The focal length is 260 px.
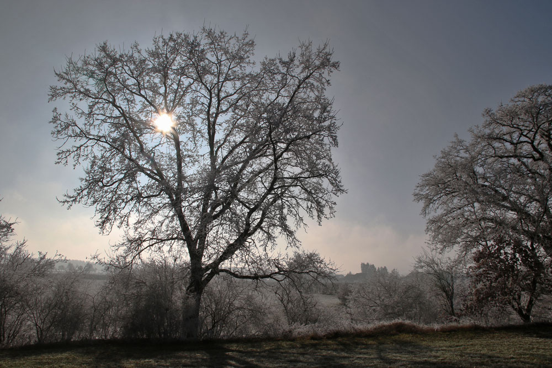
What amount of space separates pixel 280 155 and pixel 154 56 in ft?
22.3

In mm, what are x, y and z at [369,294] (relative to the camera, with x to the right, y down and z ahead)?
(10073, 11885, 27719)

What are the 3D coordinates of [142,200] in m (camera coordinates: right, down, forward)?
(-5.01, 0.60, 9.67)

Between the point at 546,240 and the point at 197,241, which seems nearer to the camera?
the point at 197,241

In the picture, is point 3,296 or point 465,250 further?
point 465,250

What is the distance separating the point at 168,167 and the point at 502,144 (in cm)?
1774

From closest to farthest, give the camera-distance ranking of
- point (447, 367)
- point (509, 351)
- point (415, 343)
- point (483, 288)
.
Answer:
point (447, 367), point (509, 351), point (415, 343), point (483, 288)

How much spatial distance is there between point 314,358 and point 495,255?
10.6 metres

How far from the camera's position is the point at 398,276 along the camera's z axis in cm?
3111

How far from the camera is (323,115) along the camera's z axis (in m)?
8.17

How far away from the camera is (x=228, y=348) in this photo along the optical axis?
7.98 meters

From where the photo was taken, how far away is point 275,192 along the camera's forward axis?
28.8 feet

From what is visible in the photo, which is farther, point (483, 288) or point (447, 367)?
point (483, 288)

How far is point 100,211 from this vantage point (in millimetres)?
9195

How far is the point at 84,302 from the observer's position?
33.8 feet

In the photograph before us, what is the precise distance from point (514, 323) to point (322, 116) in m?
11.1

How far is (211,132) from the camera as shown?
11.5 meters

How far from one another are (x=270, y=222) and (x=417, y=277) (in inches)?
1028

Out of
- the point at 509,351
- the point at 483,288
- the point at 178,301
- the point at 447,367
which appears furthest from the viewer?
the point at 483,288

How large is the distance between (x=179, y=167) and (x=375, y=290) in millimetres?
25250

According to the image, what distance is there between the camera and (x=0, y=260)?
9.94 m

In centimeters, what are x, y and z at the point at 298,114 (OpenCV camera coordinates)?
(73, -222, 823)

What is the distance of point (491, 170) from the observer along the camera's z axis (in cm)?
1290
